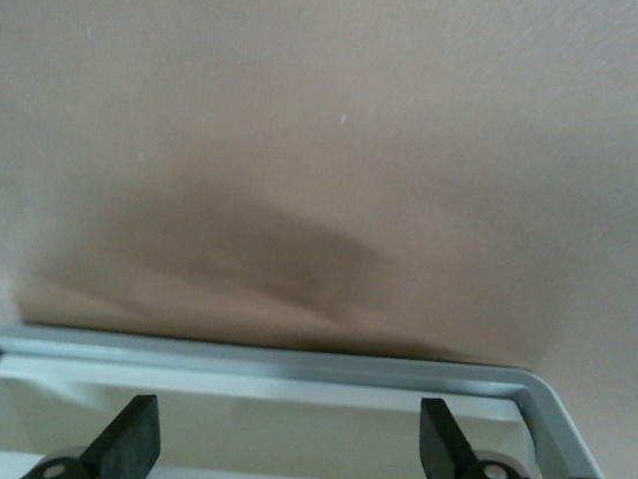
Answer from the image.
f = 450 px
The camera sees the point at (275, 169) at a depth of 17.6 cm.
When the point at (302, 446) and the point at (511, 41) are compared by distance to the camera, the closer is the point at (511, 41).
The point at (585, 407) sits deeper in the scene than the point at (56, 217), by 3.5 cm.
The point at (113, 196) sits 18.7 cm from the camera.
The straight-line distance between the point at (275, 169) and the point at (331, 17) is 5.7 cm.
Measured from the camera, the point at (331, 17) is 14.9 cm away.
